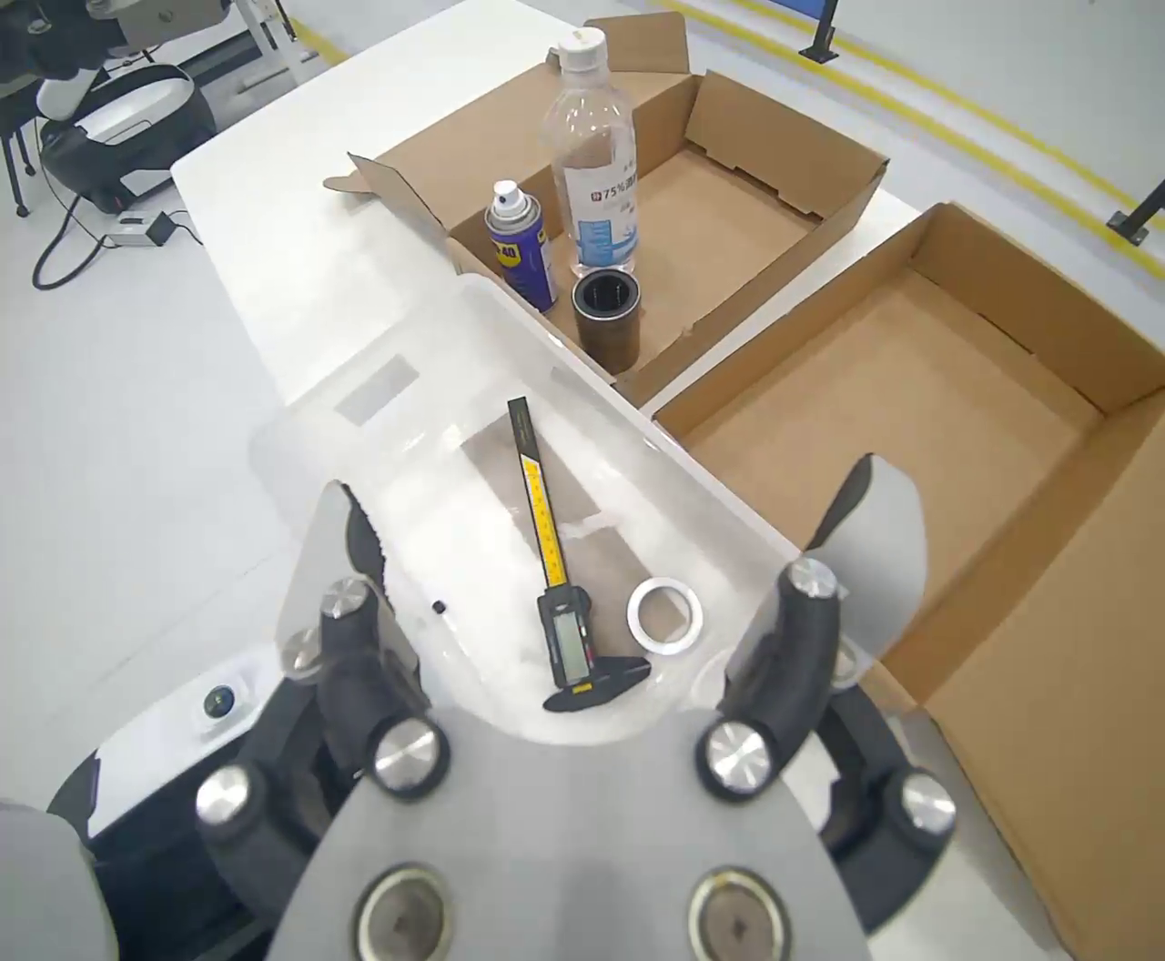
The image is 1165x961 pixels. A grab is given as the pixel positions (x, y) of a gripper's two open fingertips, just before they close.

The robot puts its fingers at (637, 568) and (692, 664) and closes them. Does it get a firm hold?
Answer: Yes

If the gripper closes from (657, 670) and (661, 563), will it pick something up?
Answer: No

